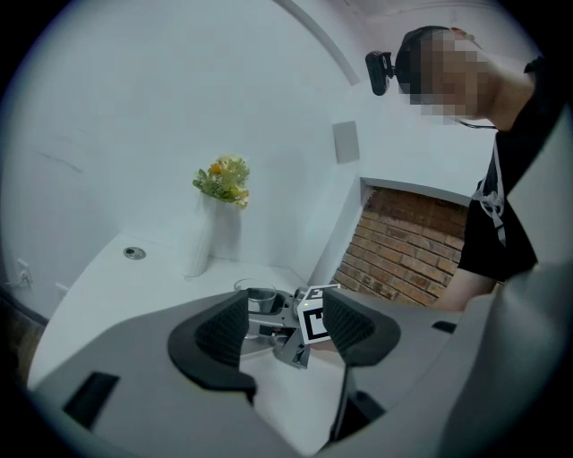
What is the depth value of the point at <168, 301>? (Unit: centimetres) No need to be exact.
It's about 22 cm away.
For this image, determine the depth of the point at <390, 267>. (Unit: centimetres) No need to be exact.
57 cm, roughly.
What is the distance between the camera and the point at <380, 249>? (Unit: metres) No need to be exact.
Approximately 0.64 m.
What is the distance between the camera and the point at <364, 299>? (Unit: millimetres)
Roughly 66 mm.
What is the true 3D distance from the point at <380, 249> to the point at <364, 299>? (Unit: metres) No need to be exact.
Just about 0.74 m.
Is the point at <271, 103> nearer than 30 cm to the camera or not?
no
